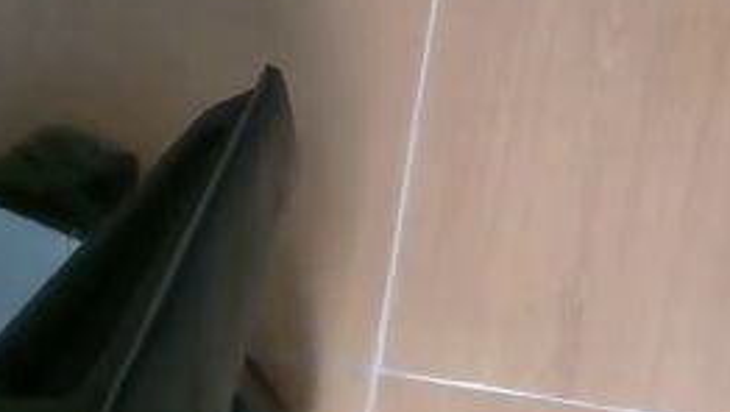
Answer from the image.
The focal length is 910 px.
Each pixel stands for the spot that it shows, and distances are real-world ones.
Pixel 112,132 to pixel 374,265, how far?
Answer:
9.3 in
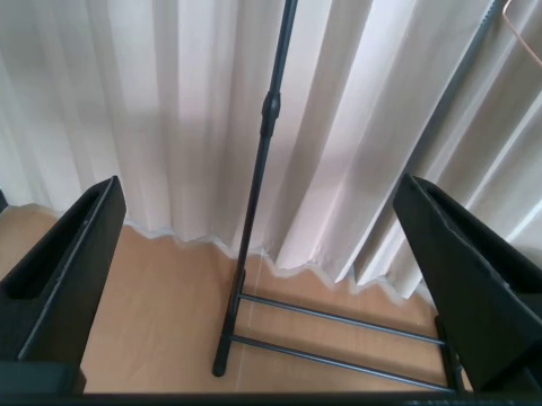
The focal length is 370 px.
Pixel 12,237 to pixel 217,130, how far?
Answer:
37.6 in
